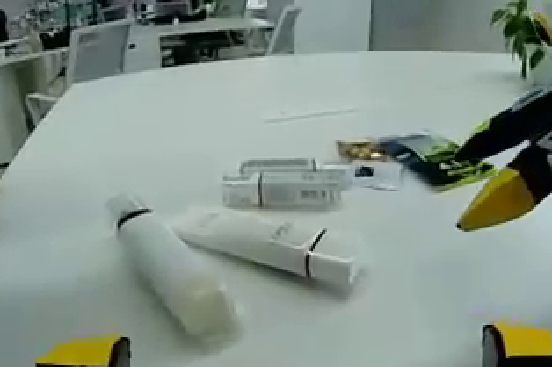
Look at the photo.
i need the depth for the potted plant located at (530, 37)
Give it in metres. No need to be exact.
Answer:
approximately 0.92 metres
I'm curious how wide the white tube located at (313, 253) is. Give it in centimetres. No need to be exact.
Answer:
approximately 4 centimetres
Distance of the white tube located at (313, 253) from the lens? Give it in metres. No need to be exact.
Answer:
approximately 0.28 metres
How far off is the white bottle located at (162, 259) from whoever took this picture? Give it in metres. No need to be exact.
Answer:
approximately 0.25 metres
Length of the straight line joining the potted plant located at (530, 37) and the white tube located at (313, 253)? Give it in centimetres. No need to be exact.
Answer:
approximately 101 centimetres
